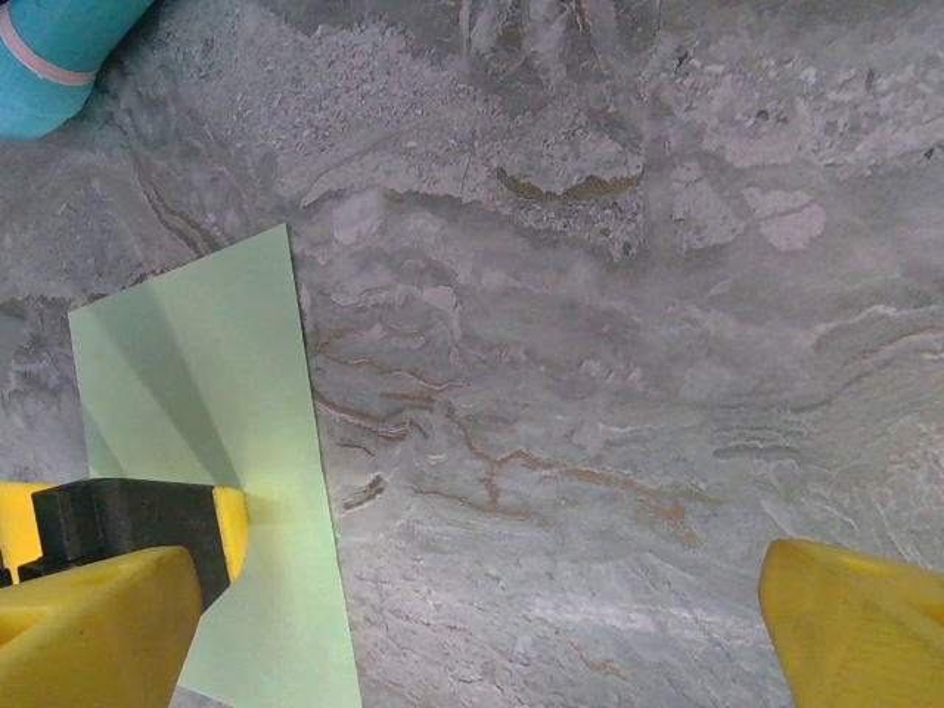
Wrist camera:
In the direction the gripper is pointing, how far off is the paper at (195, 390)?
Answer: 15.1 cm
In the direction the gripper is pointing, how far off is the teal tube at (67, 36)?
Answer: 19.8 cm
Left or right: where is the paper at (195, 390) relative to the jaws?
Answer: left
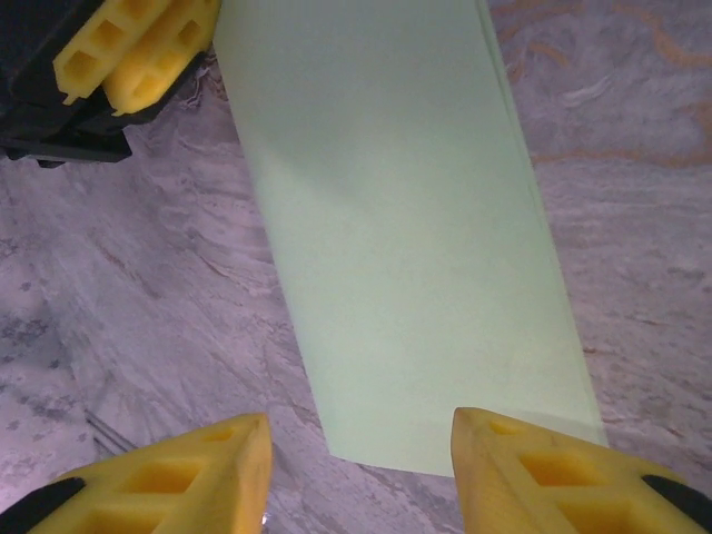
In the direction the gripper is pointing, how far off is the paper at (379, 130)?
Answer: 5.3 cm
